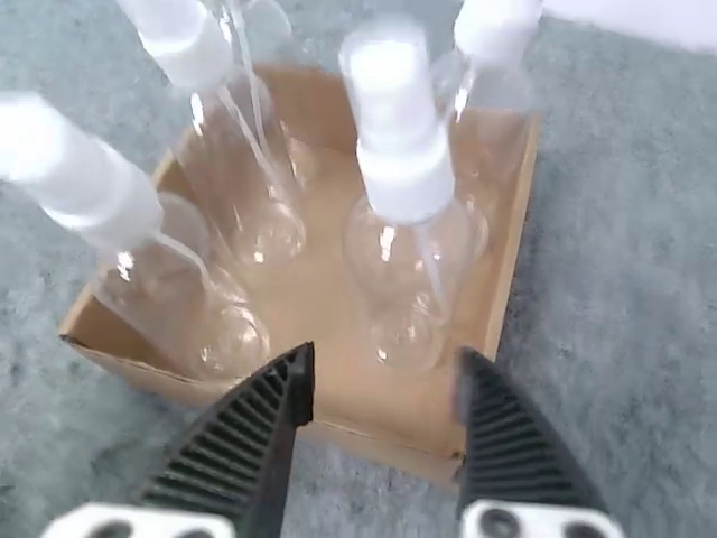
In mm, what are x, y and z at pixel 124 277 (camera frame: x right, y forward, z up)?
(-71, 147, -2)

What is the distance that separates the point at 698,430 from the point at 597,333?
0.053m

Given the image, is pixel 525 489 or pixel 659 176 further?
pixel 659 176

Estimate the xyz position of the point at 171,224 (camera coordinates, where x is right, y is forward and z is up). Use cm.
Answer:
(-5.8, 14.8, 1.3)

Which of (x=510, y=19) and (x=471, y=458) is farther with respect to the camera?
(x=510, y=19)

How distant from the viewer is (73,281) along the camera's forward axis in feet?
0.824

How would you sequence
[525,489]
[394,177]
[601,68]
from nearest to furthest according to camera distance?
1. [525,489]
2. [394,177]
3. [601,68]

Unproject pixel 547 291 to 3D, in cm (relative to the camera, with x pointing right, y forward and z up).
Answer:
(8.3, 23.6, -1.0)

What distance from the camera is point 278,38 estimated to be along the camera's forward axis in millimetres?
223

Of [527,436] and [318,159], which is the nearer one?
[527,436]

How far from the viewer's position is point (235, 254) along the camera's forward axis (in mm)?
253

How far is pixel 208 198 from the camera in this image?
0.227 metres

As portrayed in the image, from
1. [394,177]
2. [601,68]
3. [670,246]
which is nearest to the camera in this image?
[394,177]

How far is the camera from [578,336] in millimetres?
225

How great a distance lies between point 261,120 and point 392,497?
0.521 ft

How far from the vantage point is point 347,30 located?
33.5 cm

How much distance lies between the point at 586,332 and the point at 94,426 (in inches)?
8.58

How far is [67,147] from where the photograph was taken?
0.102 m

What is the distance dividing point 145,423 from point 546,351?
0.176 m

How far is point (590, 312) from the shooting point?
9.07 inches

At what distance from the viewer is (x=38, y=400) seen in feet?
0.732

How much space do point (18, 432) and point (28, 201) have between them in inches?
5.06

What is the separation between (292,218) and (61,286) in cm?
11.8
